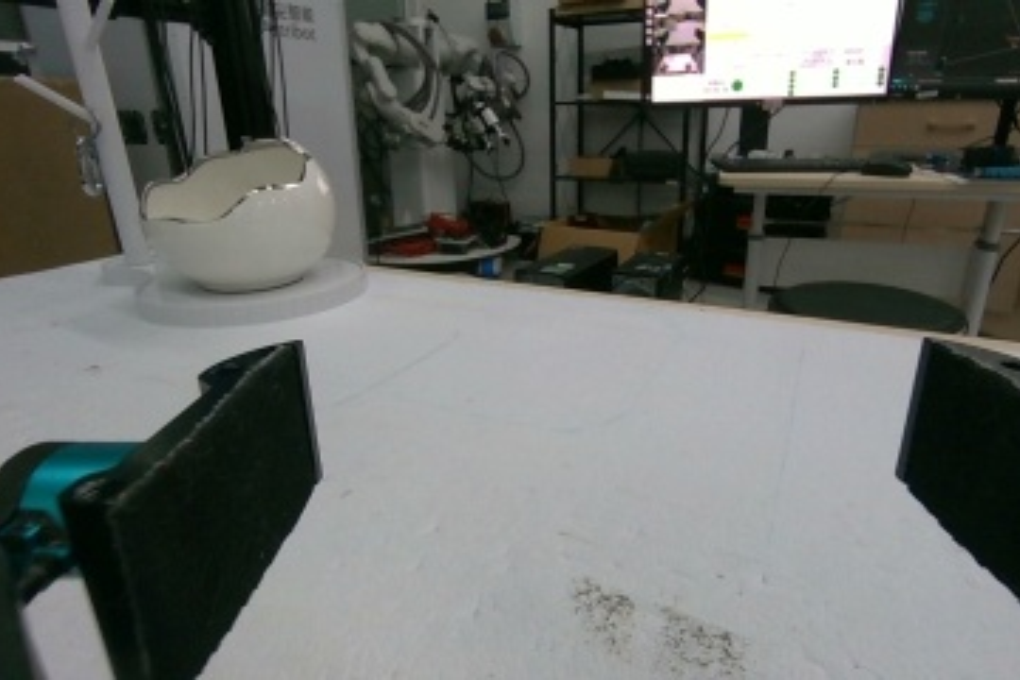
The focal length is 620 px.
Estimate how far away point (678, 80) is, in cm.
162.3
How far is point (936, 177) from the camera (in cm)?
121.7
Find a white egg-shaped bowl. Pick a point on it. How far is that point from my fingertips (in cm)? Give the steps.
Where the fingertips would meet: at (589, 375), depth ≈ 11.2 cm
White egg-shaped bowl: at (239, 219), depth ≈ 40.7 cm
Ahead = object depth - fingertip depth = 40.7 - 11.2 = 29.5 cm
Right of the fingertips ≈ -20.9 cm
Down from the fingertips ≈ -8.6 cm
Straight-line distance = sqrt(ahead^2 + right^2 + down^2) = sqrt(29.5^2 + (-20.9)^2 + (-8.6)^2) = 37.2 cm
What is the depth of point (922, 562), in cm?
18.7
